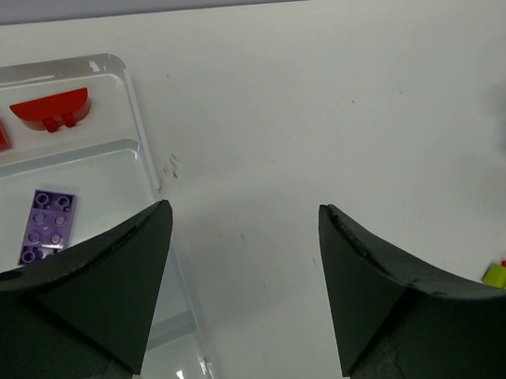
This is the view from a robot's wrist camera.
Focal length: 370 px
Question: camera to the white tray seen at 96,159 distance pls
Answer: Approx. 349 mm

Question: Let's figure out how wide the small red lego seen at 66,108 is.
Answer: Approx. 32 mm

